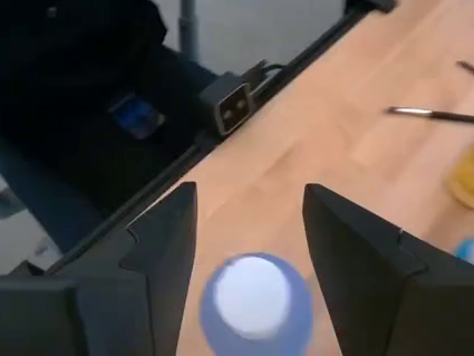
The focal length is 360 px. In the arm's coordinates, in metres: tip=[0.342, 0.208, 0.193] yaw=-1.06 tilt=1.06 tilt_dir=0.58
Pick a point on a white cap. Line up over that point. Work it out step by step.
White cap: pixel (252, 287)
Spot straight below the gripper: (261, 265)
Offset right in the picture ≈ -0.004 m
Offset up in the picture ≈ -0.008 m
Picture right, in the arm's axes = (cos(yaw), sin(yaw)) = (cos(-1.06), sin(-1.06)) = (0.489, -0.872)
Picture up, in the arm's axes = (-sin(yaw), cos(yaw)) = (0.872, 0.489)
Move = offset right × picture right + offset up × picture up = -0.004 × (0.489, -0.872) + (-0.008) × (0.872, 0.489) = (-0.009, 0.000) m
Target = tip + move = (0.342, 0.208) + (-0.009, 0.000) = (0.333, 0.208) m
Distance to move = √((-0.009)² + 0.000²) = 0.009 m
Lined up before moving (within 0.02 m)? 0.009 < 0.02, so yes
